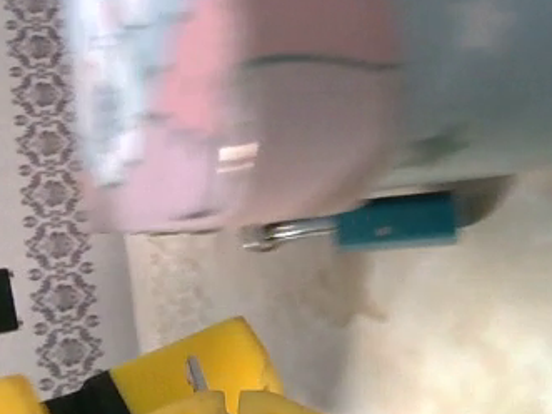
A string stretched from the spot at (376,15) to the spot at (217,346) would measure 126 mm.
From where the picture was taken, the spot at (376,15) is about 63 mm away.
The camera sees the spot at (50,182) at a depth of 740 mm.
